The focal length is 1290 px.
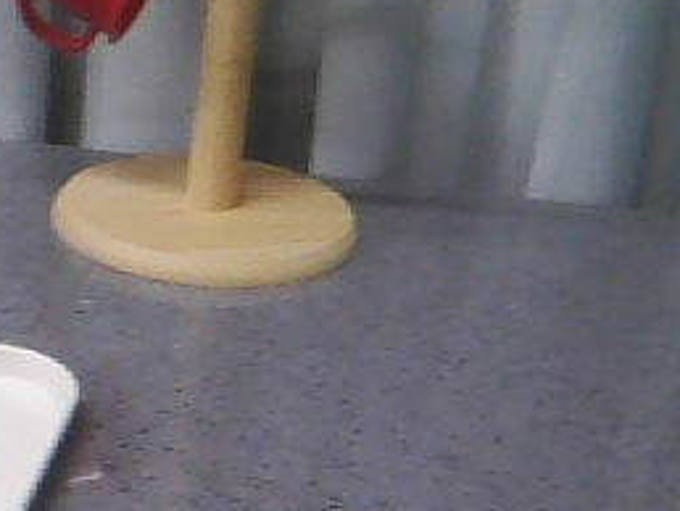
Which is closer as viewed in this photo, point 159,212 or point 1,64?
point 159,212

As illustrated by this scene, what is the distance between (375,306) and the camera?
57.1 cm

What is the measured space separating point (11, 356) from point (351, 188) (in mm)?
292

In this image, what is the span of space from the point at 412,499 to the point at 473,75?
13.29 inches

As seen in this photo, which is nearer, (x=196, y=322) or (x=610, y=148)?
(x=196, y=322)

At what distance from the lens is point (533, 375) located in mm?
527

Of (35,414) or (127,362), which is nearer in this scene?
(35,414)

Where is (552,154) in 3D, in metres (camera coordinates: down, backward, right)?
(-0.054, -0.720, 0.113)

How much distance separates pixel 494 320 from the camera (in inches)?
22.63

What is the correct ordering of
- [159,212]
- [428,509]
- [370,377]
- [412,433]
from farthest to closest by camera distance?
[159,212] → [370,377] → [412,433] → [428,509]

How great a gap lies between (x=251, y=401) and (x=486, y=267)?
18.9 cm

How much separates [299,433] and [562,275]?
21.4cm

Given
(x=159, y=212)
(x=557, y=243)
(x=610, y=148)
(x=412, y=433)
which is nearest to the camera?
(x=412, y=433)

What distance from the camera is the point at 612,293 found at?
61.6 cm

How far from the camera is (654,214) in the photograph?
0.73 m

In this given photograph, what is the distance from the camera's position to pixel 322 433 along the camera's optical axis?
0.46m

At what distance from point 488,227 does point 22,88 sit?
0.27m

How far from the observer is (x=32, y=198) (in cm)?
64.3

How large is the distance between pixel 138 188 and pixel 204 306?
0.379 ft

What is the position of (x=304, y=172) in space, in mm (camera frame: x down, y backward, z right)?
(-47, -737, -20)

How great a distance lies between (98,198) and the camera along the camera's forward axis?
2.050 ft

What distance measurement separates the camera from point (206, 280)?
571 millimetres

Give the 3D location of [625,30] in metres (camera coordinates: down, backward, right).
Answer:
(-0.113, -0.689, 0.143)
